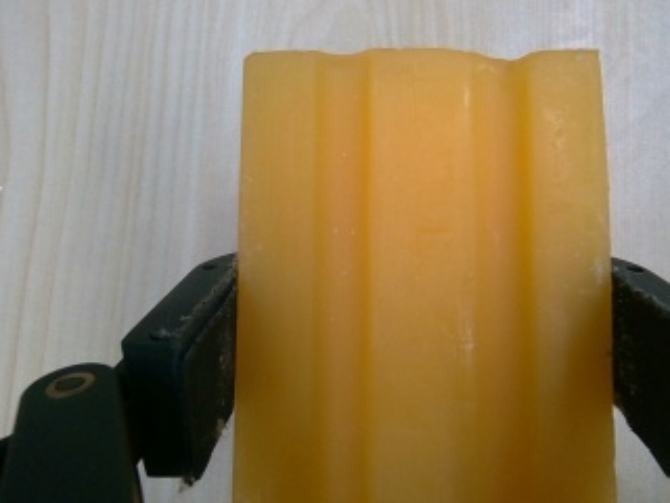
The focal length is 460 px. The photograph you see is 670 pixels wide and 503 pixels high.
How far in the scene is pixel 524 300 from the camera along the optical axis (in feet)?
0.247

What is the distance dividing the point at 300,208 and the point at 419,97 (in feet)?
0.092

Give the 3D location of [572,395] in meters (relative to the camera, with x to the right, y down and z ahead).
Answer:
(0.040, 0.024, 0.073)

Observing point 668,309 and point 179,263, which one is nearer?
point 668,309

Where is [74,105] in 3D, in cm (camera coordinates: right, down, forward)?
(-10.1, -5.7, 18.5)

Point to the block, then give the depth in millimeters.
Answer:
(423, 283), 75 millimeters

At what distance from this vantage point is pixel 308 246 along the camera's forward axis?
0.079 metres

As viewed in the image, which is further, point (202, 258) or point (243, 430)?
point (202, 258)

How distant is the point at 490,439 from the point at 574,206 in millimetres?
42

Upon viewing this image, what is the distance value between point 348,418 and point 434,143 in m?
0.048

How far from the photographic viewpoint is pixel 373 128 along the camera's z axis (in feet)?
0.255

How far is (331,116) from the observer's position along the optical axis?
8.0 cm

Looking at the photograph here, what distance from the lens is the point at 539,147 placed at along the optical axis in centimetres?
7.6

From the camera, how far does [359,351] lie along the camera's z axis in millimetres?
76

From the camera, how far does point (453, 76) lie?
0.252 feet

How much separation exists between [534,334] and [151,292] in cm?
14.5

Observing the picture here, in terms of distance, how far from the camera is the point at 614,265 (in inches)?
3.26
